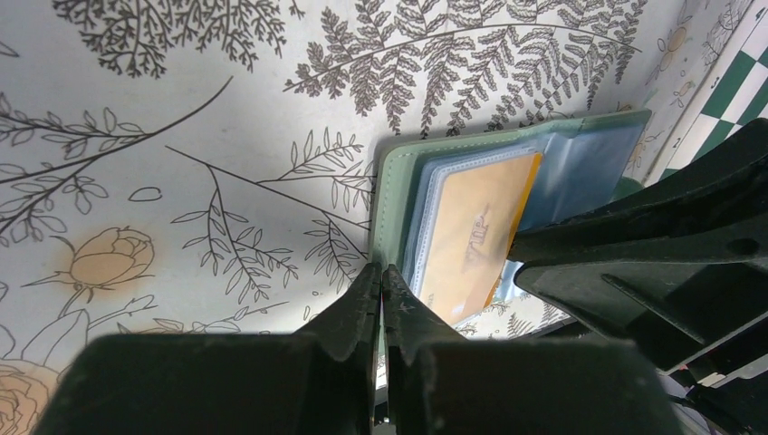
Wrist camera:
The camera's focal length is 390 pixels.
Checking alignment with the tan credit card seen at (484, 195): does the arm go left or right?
right
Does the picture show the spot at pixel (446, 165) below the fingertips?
no
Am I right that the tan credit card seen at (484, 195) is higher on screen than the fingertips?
yes
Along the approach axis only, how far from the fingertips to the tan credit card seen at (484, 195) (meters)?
~0.02 m
